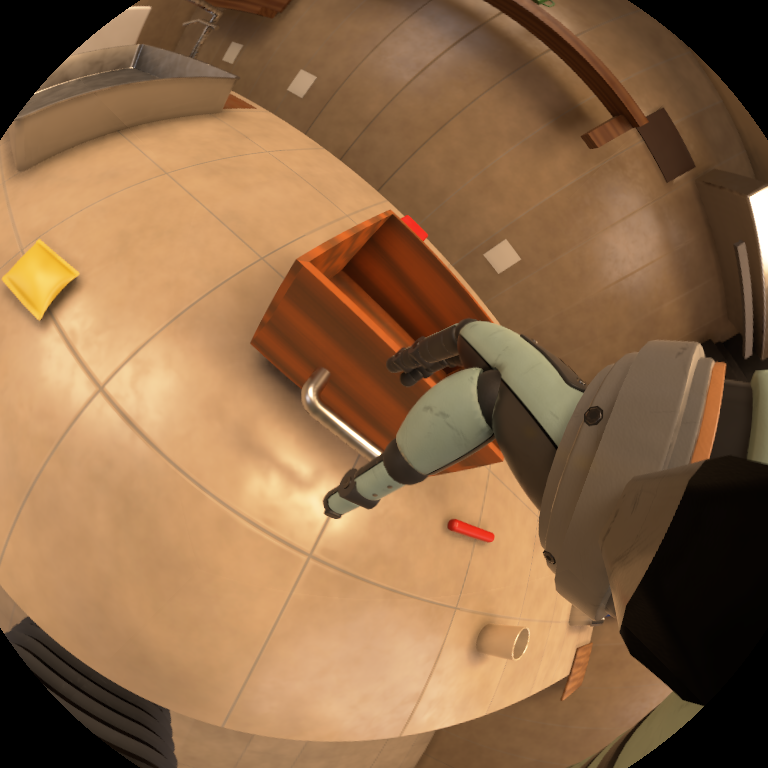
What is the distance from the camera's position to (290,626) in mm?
211

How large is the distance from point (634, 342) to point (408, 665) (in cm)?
195.8

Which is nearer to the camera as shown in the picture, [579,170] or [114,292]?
[114,292]

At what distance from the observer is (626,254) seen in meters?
0.935

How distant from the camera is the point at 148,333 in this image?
0.231 m

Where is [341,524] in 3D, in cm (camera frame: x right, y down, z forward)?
(-5.3, 17.4, 30.7)

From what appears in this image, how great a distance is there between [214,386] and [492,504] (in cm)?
55.2

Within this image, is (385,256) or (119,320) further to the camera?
(385,256)

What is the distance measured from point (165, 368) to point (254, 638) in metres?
0.314

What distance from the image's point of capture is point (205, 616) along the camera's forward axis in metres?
0.163

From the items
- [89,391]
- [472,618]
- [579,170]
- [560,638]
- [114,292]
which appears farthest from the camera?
[579,170]

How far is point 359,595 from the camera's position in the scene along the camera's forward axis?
0.277 m

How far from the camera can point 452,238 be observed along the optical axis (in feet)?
4.332

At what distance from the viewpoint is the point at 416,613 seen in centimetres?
31.0

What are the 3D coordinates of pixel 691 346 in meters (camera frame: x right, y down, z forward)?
(0.056, -0.007, 0.026)

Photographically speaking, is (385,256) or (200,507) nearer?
(200,507)

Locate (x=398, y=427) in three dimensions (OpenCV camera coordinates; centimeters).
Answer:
(1.6, 4.7, 29.3)

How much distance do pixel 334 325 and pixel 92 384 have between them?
276 millimetres

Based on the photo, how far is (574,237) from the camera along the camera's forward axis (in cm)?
103.3

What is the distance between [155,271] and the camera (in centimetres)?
25.1

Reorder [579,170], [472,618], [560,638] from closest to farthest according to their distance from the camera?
[472,618] < [560,638] < [579,170]

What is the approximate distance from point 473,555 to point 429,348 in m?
0.469

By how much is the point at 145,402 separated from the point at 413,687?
55.1cm
